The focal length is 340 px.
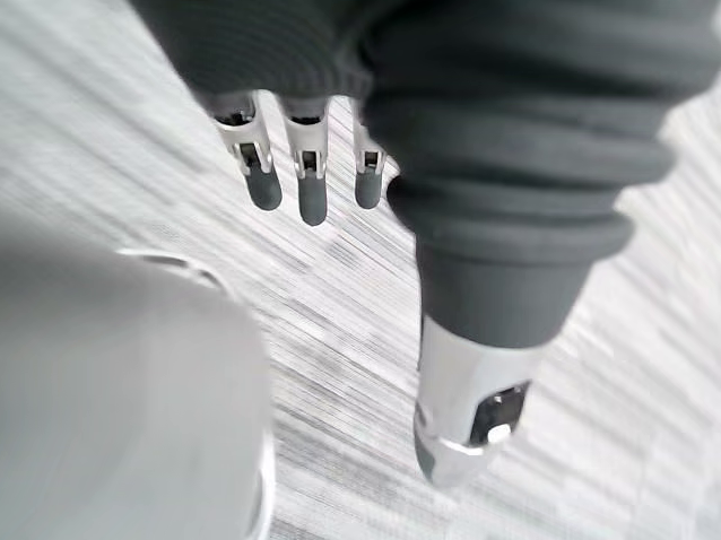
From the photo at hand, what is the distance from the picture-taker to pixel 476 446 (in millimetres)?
77

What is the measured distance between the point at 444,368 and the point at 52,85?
0.69 meters

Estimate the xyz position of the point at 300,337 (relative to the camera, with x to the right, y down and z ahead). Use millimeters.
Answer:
(-101, 113, 570)

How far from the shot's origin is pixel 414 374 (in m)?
0.63

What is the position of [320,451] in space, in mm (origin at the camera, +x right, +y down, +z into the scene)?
(-66, 299, 556)

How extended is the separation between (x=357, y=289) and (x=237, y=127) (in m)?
0.50

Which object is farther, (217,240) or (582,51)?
(217,240)

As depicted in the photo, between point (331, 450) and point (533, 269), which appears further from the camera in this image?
point (331, 450)

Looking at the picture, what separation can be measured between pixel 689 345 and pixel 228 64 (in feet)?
4.16

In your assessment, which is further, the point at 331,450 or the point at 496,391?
the point at 331,450

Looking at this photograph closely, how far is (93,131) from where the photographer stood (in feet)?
1.67

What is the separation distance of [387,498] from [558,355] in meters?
0.48

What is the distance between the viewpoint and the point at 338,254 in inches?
24.00

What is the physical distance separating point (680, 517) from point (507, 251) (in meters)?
1.28

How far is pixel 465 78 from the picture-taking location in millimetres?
46

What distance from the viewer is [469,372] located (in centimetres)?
6.5

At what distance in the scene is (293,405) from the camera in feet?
1.81

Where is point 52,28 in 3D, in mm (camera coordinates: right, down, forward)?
(-451, -353, 511)

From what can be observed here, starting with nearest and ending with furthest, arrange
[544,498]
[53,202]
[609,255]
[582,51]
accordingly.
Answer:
[582,51] < [609,255] < [53,202] < [544,498]

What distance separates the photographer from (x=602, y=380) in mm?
780

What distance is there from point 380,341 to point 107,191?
0.48m

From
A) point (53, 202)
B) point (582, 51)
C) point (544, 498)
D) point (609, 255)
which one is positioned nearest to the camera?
point (582, 51)

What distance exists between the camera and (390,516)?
0.58 m
